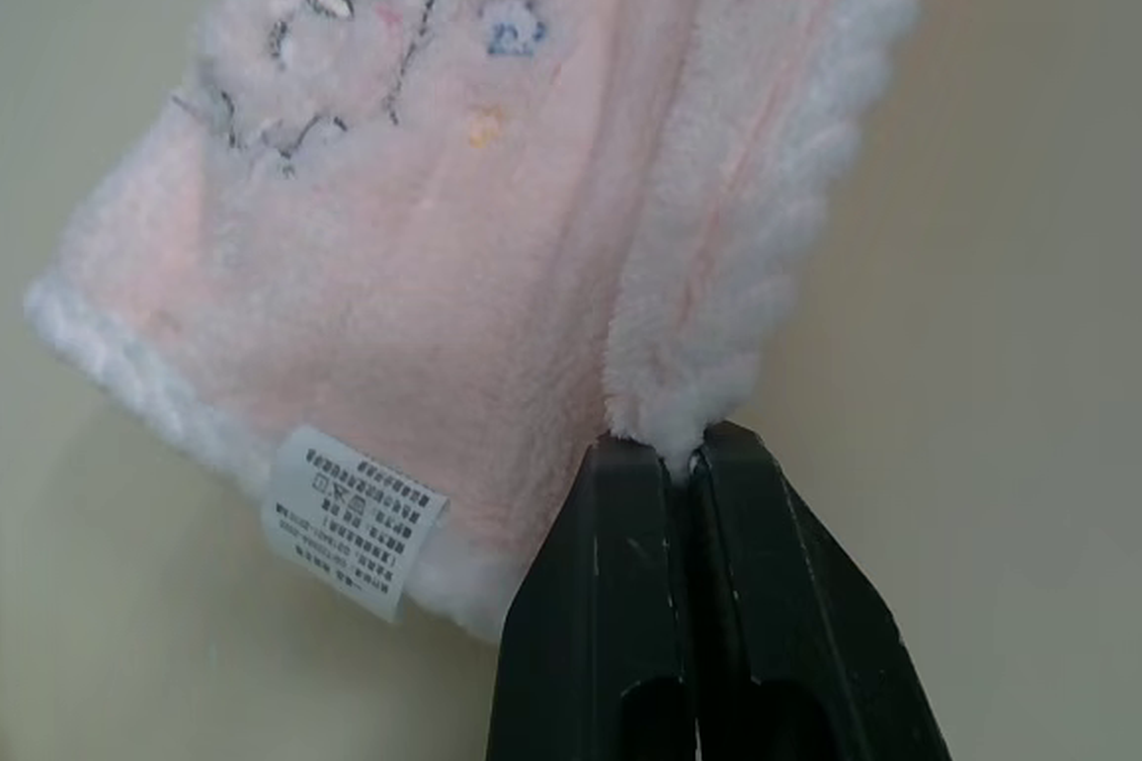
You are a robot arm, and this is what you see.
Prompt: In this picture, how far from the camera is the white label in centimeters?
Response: 10 centimetres.

